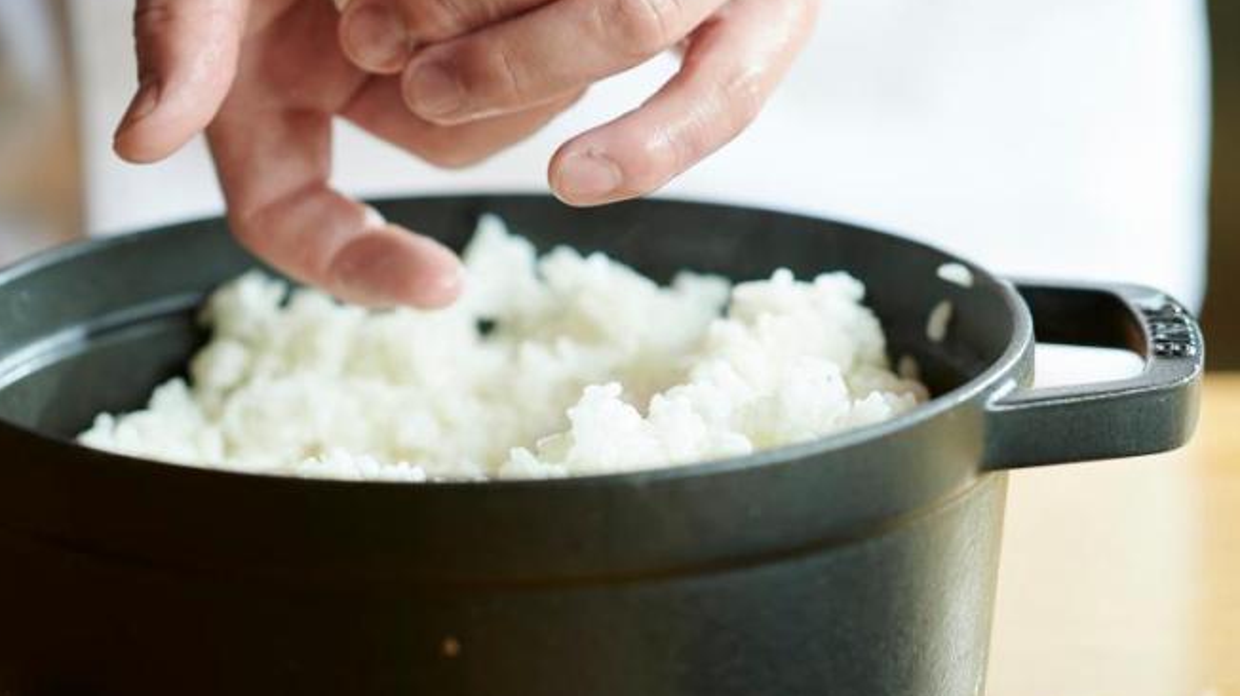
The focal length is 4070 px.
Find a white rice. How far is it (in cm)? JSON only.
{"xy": [520, 377], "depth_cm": 81.8}
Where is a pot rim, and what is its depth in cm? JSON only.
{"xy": [459, 483], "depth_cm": 66.8}
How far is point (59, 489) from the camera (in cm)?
68.9
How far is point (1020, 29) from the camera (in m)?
1.07
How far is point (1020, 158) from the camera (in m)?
1.07
